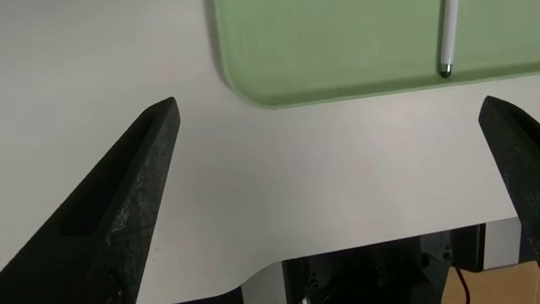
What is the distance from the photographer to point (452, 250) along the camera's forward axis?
533 millimetres

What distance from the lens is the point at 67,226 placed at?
0.079 metres

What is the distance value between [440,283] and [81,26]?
491 mm

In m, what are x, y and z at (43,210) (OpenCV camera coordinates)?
(-0.168, 0.043, 0.314)

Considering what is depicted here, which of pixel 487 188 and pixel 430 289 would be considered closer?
pixel 487 188

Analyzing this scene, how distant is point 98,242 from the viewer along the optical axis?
0.245 ft

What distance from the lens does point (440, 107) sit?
317 mm

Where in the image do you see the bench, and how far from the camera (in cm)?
(41, 23), 26.2 cm

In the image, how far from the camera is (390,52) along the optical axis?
293 millimetres

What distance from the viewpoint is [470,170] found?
1.132 ft

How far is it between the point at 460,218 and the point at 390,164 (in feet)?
0.312

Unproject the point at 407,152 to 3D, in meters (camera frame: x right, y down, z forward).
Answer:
(0.115, 0.000, 0.331)

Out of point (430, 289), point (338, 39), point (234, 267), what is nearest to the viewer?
point (338, 39)

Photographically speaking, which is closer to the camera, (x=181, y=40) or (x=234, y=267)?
(x=181, y=40)

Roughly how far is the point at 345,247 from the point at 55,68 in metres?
0.267

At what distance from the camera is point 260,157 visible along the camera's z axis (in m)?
0.317

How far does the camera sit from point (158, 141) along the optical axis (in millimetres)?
104

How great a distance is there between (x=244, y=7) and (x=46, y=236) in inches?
8.84
